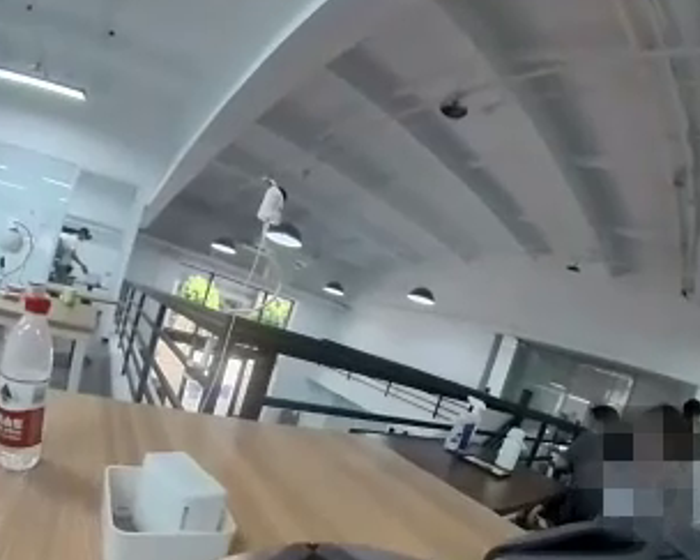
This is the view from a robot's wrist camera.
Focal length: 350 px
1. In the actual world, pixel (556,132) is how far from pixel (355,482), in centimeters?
The straight-line distance between pixel (556,132) and pixel (355,482) is 345.6 centimeters.
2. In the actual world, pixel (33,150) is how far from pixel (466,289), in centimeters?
The straight-line distance between pixel (33,150) and pixel (466,289) is 661.6 centimeters.
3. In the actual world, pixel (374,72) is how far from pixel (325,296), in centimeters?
The straight-line distance between pixel (374,72) and pixel (325,296) is 376.9 centimeters.
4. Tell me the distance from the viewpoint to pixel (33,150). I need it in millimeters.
The range from the camera to pixel (33,150) is 3457 millimeters.
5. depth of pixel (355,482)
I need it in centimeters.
In camera coordinates, pixel (355,482) has a depth of 65.4 centimeters.
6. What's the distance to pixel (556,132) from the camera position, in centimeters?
The distance from the camera to pixel (556,132) is 296.7 centimeters.
